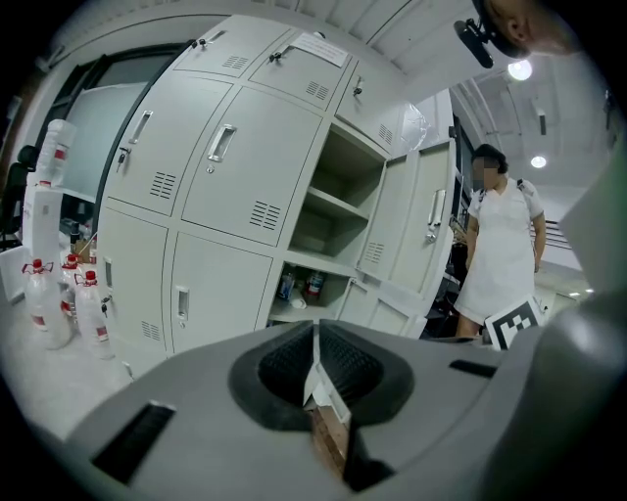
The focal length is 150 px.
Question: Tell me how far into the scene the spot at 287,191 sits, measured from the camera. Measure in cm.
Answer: It's roughly 37.9cm from the lens.

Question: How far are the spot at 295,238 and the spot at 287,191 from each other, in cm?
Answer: It's about 46.1cm.

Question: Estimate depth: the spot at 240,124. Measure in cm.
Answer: Roughly 29.9cm.

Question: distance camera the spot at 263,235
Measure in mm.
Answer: The spot at 263,235 sits about 376mm away.

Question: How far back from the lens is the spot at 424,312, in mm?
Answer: About 275mm.

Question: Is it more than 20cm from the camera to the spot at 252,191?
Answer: Yes

